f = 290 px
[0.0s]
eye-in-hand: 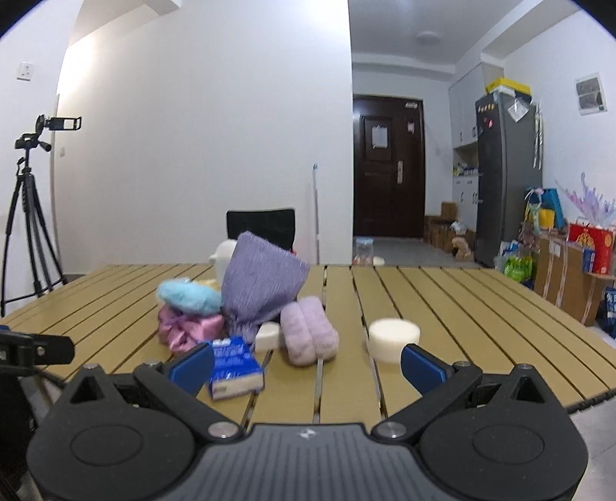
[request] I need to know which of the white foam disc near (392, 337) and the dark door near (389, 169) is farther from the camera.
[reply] dark door
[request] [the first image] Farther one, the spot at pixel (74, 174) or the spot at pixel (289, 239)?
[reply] spot at pixel (74, 174)
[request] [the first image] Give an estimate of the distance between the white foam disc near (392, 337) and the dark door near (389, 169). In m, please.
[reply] 4.04
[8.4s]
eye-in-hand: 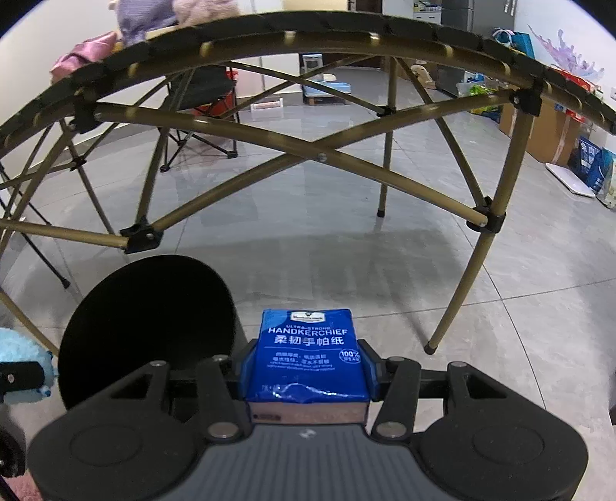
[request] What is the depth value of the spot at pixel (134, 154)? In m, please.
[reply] 1.27
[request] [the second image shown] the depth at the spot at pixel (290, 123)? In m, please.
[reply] 1.34
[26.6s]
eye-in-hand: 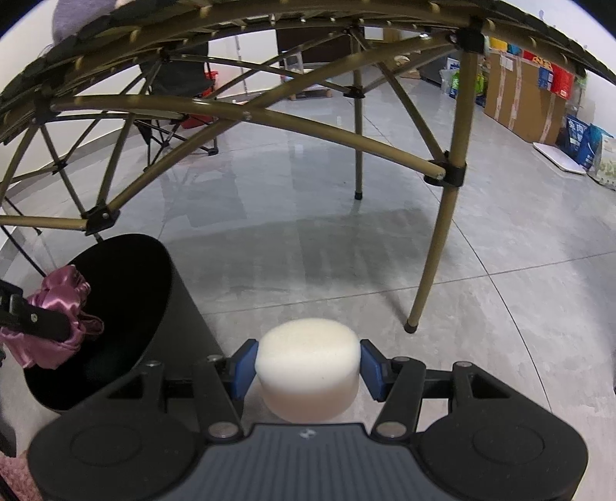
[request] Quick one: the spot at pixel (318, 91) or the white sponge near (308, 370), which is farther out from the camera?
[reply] spot at pixel (318, 91)
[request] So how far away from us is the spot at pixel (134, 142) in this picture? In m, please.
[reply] 1.44
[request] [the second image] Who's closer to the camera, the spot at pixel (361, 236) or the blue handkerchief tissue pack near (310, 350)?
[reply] blue handkerchief tissue pack near (310, 350)
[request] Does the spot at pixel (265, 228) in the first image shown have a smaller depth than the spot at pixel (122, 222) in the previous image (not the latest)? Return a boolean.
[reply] false
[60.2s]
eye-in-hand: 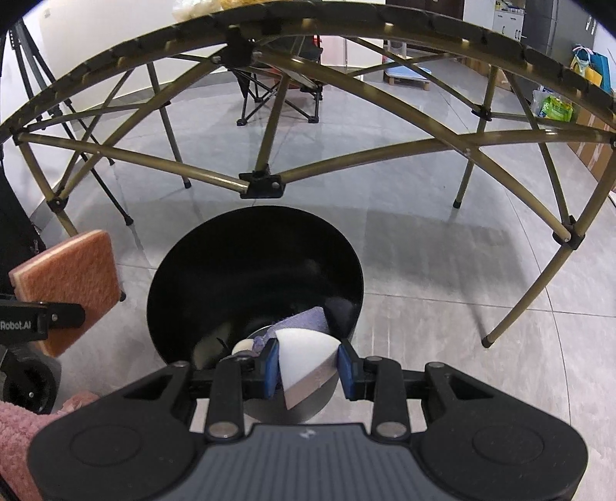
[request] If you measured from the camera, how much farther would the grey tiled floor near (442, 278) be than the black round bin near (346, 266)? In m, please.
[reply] 0.29
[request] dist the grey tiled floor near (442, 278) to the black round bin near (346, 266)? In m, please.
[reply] 0.39
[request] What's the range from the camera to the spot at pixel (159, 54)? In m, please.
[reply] 0.17
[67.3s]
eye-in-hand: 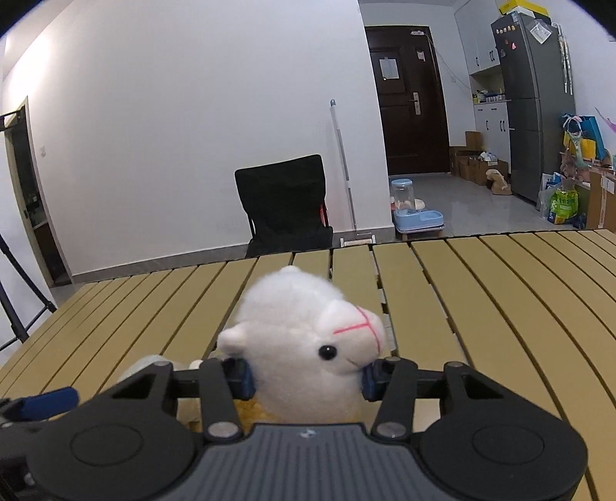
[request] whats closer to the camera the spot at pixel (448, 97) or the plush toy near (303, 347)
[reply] plush toy near (303, 347)
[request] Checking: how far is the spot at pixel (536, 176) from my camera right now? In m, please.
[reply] 1.77
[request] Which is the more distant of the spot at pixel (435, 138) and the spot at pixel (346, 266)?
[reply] spot at pixel (435, 138)
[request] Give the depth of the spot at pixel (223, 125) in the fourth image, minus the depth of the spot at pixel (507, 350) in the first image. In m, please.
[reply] 0.79
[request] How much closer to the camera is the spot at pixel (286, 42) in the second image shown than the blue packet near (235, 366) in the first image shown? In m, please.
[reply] 0.11
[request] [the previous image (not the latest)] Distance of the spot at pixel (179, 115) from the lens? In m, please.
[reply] 1.26
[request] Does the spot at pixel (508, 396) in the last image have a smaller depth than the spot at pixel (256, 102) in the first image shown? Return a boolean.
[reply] true
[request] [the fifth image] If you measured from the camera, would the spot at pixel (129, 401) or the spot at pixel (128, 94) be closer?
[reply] spot at pixel (129, 401)
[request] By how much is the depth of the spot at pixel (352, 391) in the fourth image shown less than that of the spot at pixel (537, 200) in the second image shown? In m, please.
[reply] 0.79
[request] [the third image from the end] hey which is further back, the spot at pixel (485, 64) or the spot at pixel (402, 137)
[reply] spot at pixel (485, 64)
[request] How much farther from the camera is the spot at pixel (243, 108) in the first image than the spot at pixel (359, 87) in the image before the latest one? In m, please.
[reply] 1.48
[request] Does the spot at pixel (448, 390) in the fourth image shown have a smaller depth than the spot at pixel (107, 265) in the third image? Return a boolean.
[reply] true
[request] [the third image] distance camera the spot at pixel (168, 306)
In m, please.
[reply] 0.21
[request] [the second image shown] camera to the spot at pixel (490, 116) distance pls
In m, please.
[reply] 1.71
